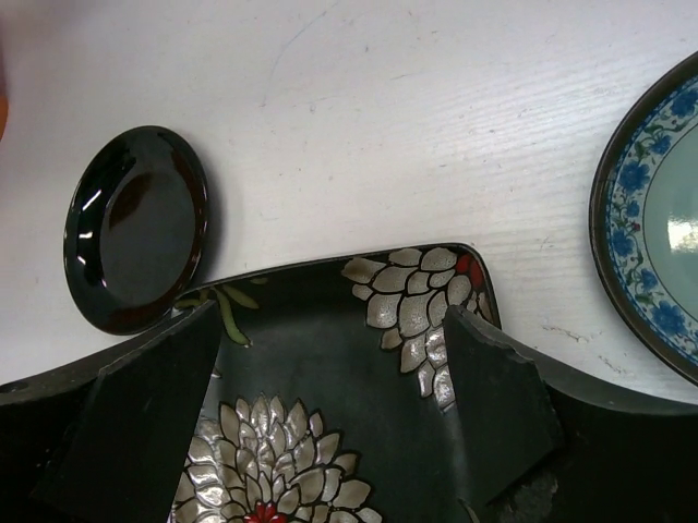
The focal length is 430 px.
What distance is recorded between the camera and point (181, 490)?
0.244m

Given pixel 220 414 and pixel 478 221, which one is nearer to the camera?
pixel 478 221

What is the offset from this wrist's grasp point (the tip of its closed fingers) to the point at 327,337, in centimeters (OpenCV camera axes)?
(-0.5, 2.1, 8.0)

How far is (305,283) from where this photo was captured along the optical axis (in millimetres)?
228

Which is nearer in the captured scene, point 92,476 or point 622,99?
point 92,476

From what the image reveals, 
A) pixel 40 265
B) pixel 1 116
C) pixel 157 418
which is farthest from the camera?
pixel 1 116

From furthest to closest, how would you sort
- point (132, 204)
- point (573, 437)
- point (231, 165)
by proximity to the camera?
point (132, 204) > point (231, 165) > point (573, 437)

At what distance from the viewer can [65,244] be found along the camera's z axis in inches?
12.96

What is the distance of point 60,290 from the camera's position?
1.179ft

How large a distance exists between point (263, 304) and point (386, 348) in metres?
0.076

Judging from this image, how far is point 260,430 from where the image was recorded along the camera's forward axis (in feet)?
0.797

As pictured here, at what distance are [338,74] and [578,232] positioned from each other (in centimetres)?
16.4

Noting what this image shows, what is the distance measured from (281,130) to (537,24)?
0.505 feet

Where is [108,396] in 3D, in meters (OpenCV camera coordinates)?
(-0.046, 0.024, 0.081)

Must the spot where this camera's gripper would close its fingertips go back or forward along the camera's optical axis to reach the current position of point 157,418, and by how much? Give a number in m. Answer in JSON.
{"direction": "back", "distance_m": 0.048}

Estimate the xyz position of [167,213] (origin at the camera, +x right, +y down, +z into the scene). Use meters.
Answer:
(-0.129, -0.039, 0.301)

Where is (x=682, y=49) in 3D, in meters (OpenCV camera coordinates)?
(0.142, -0.093, 0.181)

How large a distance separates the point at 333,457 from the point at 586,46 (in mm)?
237

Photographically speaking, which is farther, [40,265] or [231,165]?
[40,265]

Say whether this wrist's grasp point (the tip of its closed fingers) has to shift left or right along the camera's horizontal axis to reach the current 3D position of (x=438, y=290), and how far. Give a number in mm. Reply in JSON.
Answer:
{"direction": "right", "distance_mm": 48}

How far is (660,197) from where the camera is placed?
0.173 meters

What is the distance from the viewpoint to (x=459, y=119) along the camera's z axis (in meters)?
0.222

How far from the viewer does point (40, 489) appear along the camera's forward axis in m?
0.066

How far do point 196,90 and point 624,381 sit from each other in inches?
12.54

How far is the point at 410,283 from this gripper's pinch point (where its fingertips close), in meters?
0.065

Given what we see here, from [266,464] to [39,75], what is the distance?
43.0cm

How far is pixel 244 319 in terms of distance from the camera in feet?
0.819
